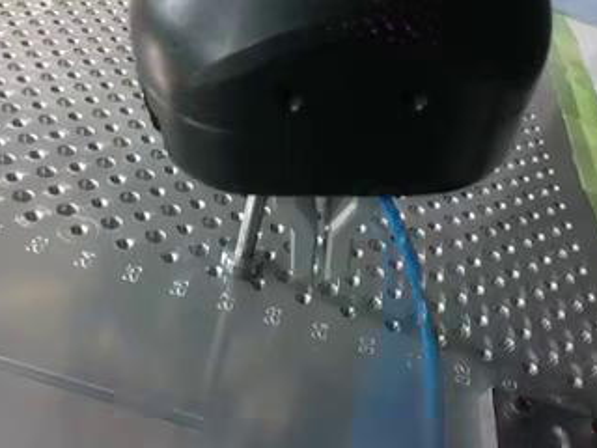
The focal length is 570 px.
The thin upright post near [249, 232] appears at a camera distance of 9.2 inches.
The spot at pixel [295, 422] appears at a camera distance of 7.7 inches.
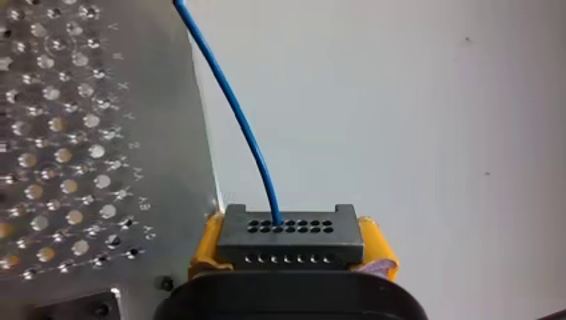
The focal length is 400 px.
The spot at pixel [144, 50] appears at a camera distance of 10.7 inches.
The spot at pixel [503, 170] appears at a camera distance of 14.8 inches.
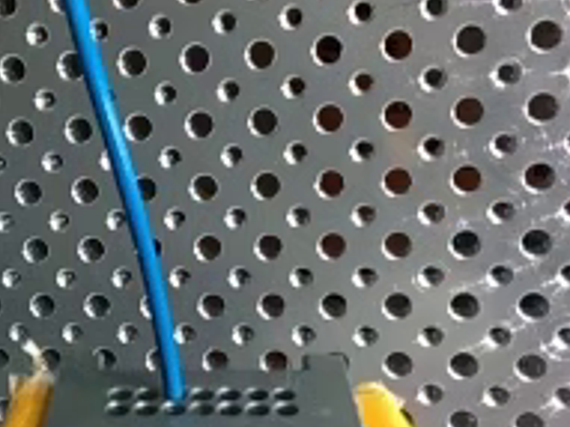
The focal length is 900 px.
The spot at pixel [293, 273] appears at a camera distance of 11.5 inches.
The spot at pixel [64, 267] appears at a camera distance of 11.8 inches.
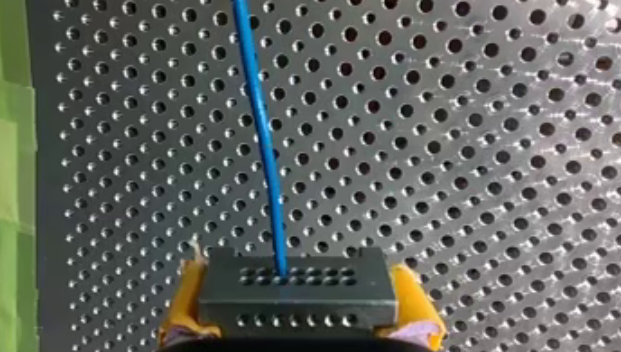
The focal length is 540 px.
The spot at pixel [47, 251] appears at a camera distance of 16.3 inches.
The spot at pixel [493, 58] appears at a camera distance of 12.6 inches.
